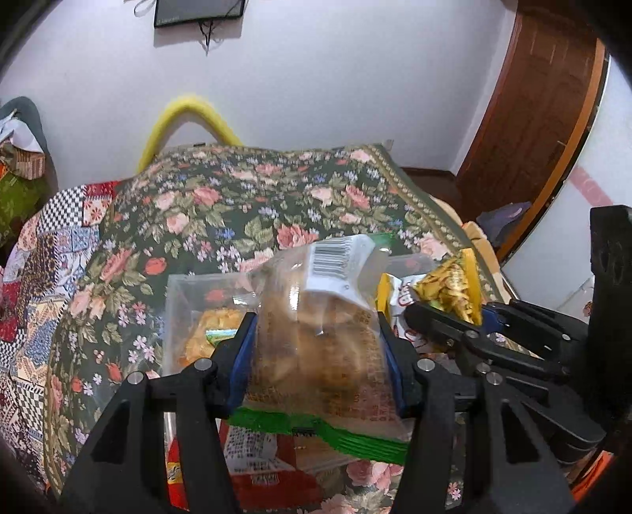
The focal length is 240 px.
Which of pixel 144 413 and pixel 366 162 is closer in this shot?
pixel 144 413

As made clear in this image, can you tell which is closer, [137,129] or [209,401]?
[209,401]

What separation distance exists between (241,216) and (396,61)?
142.0 cm

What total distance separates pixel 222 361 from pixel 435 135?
2031mm

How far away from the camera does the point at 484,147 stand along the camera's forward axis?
4.951 feet

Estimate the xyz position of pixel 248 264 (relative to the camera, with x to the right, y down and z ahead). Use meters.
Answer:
(-0.078, 0.010, 0.269)

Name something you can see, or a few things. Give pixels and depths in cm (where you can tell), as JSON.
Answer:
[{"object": "clear plastic box", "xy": [177, 300]}, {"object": "wooden door", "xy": [525, 138]}, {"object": "patchwork quilt", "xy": [35, 269]}, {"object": "dark floral cover", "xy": [236, 206], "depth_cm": 32.6}]

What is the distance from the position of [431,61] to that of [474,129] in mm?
788

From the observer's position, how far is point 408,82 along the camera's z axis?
1.162 meters

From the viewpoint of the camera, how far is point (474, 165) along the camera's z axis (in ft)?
5.419

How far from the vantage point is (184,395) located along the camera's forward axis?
58 mm

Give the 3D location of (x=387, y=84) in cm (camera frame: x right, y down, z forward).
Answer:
(42.4, -102.6, 114.8)

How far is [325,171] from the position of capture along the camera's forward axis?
47.3 centimetres

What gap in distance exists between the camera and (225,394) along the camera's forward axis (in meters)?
0.065

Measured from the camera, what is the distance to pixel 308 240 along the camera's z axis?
32.6cm

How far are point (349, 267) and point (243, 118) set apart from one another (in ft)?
4.146

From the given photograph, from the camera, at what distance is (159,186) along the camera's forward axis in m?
0.342
